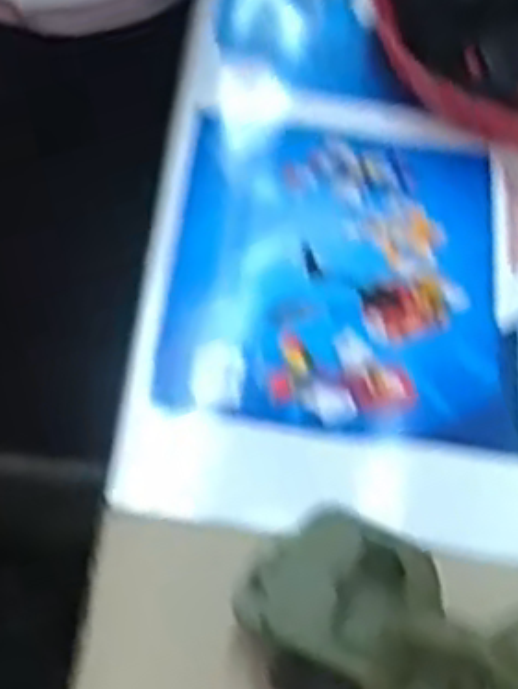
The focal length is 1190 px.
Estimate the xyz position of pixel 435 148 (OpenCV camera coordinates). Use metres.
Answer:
(0.121, -0.134, 0.834)

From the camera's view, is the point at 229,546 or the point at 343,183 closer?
the point at 229,546

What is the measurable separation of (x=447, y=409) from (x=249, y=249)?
0.16m

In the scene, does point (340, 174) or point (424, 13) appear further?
point (424, 13)

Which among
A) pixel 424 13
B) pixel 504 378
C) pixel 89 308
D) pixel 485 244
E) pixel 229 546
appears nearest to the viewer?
pixel 229 546

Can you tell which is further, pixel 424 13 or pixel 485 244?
pixel 424 13

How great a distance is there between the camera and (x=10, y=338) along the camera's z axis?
1.83m

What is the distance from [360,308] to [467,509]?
14.5 cm

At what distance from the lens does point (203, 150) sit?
2.559ft

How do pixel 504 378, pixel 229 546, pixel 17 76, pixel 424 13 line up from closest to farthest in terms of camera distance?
pixel 229 546, pixel 504 378, pixel 424 13, pixel 17 76

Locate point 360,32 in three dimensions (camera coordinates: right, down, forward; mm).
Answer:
(75, -228, 903)

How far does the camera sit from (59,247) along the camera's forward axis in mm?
1745

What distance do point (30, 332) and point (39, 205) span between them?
0.658 ft

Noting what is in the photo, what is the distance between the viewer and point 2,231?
174.1cm

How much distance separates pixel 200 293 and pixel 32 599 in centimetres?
51.2

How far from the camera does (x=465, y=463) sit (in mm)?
674

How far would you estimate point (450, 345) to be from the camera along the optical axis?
72.4 cm

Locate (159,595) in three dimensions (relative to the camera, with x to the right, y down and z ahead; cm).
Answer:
(-5.1, 13.0, 60.7)

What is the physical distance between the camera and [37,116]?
165.1 cm

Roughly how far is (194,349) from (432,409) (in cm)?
14.3

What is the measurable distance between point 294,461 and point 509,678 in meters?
0.19

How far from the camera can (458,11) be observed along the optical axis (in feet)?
2.93

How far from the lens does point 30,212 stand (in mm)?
1727
